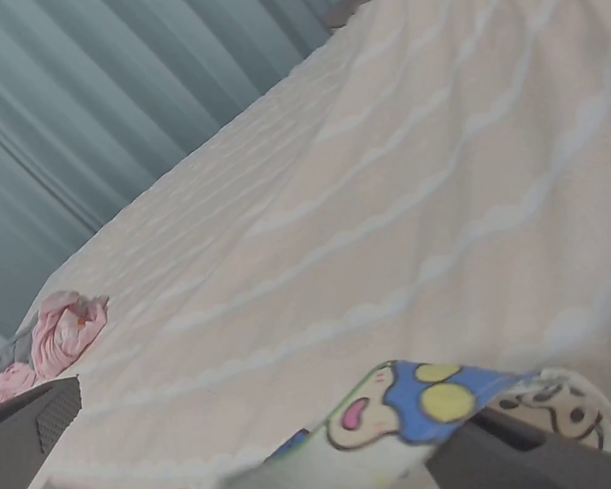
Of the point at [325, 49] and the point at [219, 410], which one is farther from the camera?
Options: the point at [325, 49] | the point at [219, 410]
the point at [325, 49]

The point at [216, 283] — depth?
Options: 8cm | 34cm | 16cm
34cm

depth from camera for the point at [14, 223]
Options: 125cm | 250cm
125cm

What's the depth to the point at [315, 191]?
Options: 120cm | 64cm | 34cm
34cm

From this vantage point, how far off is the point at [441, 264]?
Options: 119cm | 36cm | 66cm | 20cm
20cm

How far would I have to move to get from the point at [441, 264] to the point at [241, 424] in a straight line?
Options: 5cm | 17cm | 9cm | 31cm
17cm

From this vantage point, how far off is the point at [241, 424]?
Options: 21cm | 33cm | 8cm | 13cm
21cm

